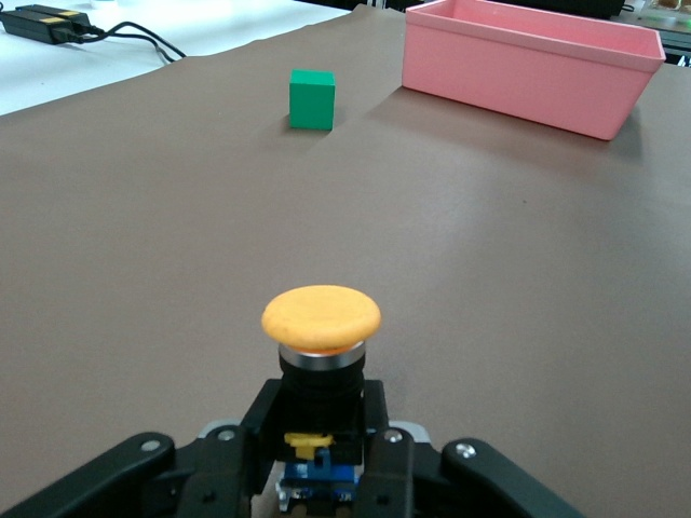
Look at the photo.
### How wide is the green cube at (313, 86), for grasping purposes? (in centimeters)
About 4.8 centimeters

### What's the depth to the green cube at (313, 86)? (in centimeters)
About 44.0 centimeters

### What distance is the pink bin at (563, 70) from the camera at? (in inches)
About 19.9 inches

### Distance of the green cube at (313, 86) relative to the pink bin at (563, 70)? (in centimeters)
About 30.8 centimeters

